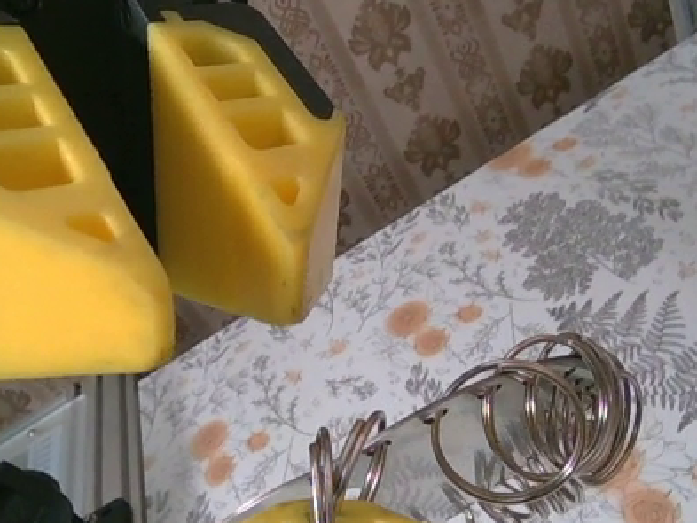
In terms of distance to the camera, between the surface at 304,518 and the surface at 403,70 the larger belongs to the surface at 403,70.
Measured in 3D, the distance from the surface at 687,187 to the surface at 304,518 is 56.2 cm.
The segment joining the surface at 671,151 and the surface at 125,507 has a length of 55.3 cm.
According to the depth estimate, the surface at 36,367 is 9.4 cm from the camera.
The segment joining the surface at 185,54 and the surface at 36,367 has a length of 6.3 cm.
